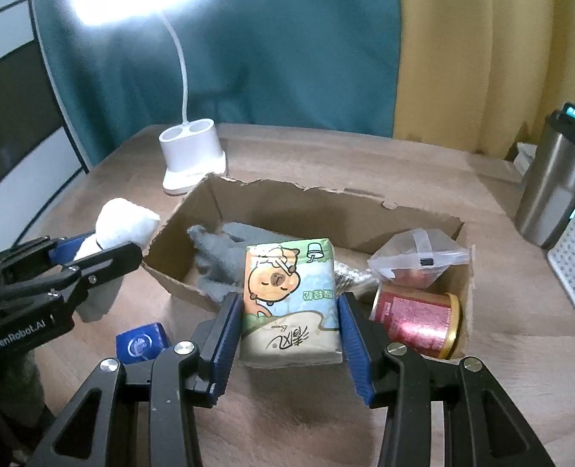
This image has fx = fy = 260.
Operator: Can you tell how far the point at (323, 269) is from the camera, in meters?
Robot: Approximately 0.127 meters
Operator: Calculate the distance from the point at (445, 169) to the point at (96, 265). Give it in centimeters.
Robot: Approximately 44.9 centimeters
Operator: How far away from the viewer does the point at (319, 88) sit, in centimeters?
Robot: Approximately 41.0 centimeters
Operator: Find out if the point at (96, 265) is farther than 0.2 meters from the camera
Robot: No
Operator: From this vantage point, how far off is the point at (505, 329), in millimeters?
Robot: Approximately 177 millimeters
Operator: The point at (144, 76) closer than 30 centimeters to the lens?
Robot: No
